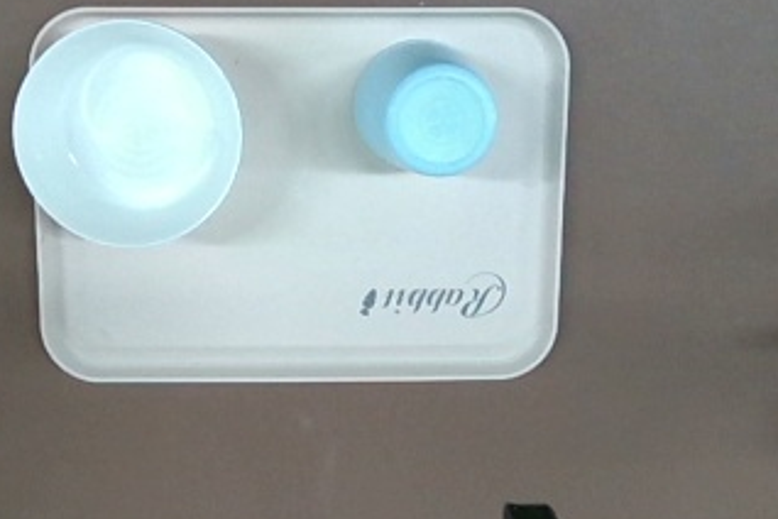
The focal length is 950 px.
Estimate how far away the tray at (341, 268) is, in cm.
56.6
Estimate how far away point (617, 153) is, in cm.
55.6
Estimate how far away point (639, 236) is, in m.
0.565
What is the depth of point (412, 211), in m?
0.558
